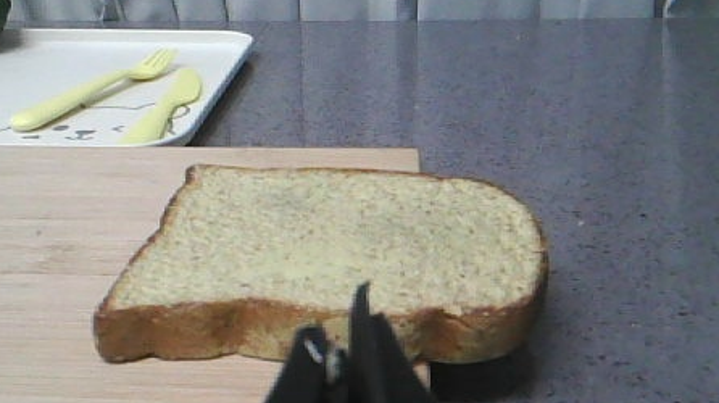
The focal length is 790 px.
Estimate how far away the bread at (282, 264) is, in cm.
26.6
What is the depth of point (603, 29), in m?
0.705
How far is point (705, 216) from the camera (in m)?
0.365
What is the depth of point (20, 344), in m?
0.260
